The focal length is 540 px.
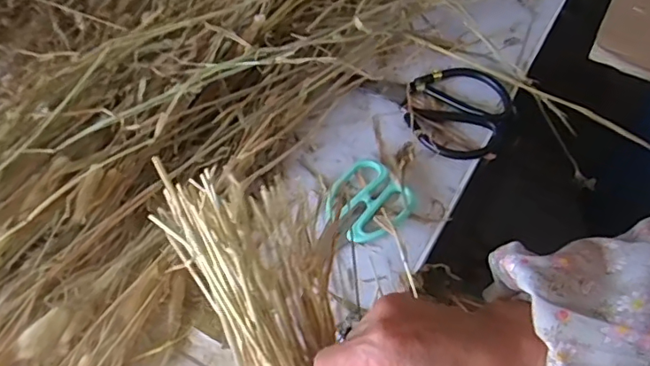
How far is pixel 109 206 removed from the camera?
0.457m

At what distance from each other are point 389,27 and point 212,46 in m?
0.188

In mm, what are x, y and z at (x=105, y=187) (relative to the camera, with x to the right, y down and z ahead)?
(-175, 4, 447)

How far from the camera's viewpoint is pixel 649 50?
57.2 cm

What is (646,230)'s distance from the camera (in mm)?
345

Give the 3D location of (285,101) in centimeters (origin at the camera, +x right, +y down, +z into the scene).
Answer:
(-3.7, -7.7, 51.7)

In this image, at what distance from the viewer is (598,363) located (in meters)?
0.279

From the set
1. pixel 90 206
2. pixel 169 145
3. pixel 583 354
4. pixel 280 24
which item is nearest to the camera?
pixel 583 354

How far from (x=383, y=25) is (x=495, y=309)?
13.93 inches

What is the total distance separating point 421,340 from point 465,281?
70.8 centimetres

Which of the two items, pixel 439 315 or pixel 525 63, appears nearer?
pixel 439 315

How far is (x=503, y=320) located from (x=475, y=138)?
25.9cm

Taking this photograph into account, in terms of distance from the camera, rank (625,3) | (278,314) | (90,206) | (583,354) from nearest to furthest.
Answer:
(583,354) < (278,314) < (90,206) < (625,3)

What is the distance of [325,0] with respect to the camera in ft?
1.928

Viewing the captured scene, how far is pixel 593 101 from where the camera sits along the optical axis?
611 mm

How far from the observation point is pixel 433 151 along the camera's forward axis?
1.718ft

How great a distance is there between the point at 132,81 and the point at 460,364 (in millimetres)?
378

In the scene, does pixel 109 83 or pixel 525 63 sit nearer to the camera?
pixel 109 83

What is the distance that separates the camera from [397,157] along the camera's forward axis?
524 millimetres

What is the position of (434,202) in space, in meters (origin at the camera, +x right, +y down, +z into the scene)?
(0.104, 0.018, 0.501)

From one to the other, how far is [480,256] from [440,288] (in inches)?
19.50

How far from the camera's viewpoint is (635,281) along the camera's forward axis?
0.979 feet

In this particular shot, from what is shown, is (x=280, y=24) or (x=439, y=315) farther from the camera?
(x=280, y=24)
